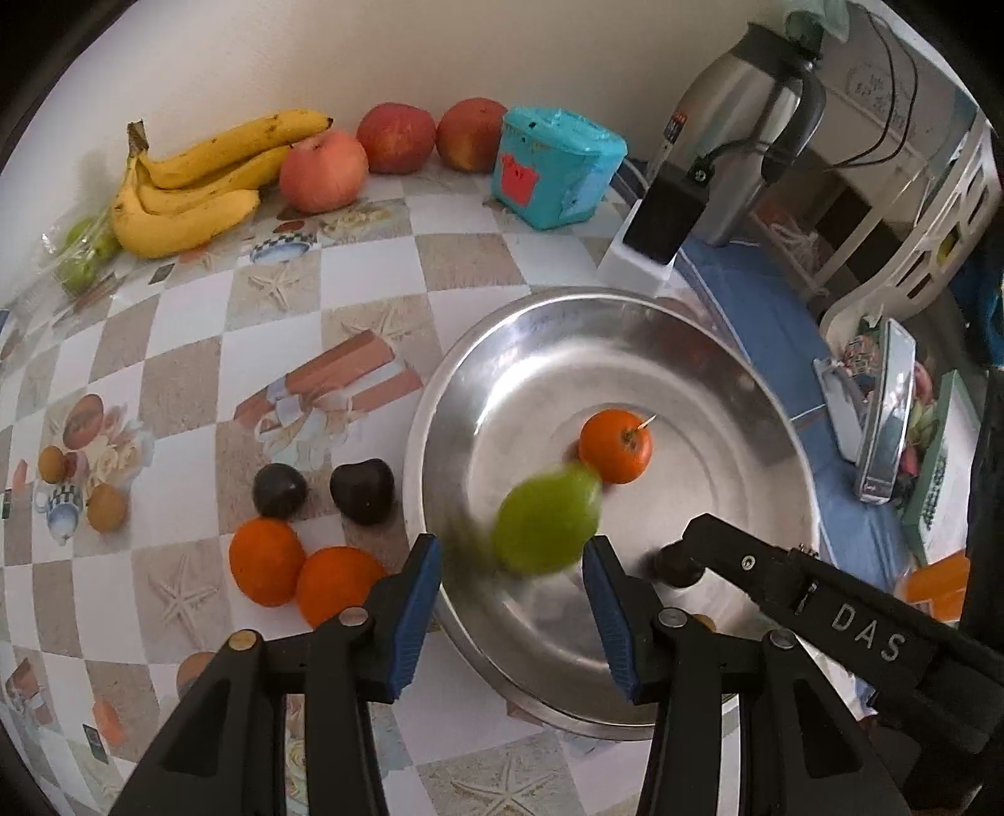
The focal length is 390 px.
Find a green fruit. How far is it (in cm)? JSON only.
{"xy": [549, 516], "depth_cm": 14.4}
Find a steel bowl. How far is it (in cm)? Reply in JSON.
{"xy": [503, 409], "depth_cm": 19.8}
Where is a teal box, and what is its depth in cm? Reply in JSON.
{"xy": [556, 166], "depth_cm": 22.0}
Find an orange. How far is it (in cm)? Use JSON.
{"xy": [336, 576], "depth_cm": 12.5}
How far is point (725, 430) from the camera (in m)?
0.227
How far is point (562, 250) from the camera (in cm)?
27.1
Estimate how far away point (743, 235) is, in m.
0.380
